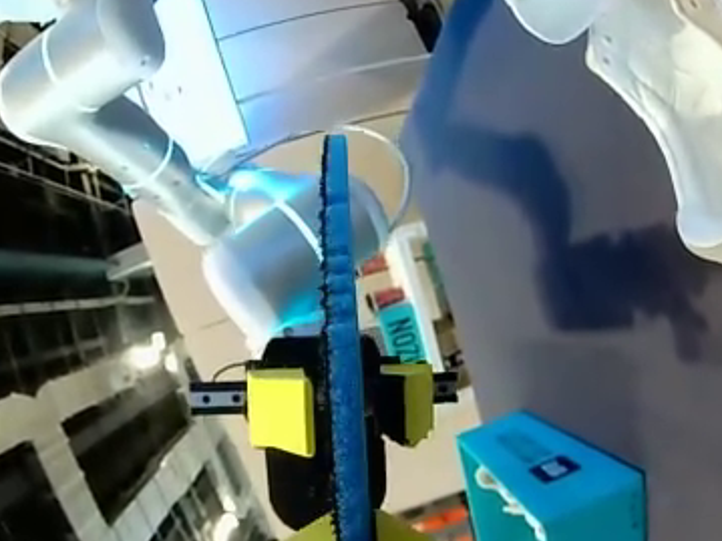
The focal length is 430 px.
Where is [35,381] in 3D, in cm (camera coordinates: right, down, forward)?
(-404.6, 114.9, 400.4)

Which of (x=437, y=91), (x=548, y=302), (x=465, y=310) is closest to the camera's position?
(x=548, y=302)

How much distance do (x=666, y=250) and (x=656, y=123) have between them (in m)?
0.161

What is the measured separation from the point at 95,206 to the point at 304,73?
560.5cm

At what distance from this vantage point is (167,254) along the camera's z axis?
2137 mm

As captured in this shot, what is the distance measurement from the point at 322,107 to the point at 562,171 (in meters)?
1.949

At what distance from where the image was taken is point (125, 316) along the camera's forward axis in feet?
20.046

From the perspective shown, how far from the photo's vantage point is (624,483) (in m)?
0.357

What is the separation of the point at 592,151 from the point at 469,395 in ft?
5.502

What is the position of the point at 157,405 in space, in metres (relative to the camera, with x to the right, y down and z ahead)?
(-3.342, 2.082, 6.132)

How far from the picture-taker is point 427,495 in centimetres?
254.0

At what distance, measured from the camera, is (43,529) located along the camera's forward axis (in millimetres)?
3158

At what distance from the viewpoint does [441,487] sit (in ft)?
8.346

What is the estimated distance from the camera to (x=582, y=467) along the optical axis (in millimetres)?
427

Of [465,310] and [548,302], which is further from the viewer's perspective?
[465,310]

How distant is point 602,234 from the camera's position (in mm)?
384

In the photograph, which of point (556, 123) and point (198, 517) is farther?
point (198, 517)

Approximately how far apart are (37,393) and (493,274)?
548.1 cm

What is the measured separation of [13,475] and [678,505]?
5.435 metres

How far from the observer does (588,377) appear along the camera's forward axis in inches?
18.38

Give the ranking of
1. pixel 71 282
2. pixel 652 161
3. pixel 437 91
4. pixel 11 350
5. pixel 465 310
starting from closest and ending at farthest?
pixel 652 161 → pixel 437 91 → pixel 465 310 → pixel 11 350 → pixel 71 282

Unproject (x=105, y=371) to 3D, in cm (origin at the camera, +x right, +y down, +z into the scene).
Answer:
(-374.7, 131.3, 529.3)

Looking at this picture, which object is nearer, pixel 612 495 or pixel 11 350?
pixel 612 495
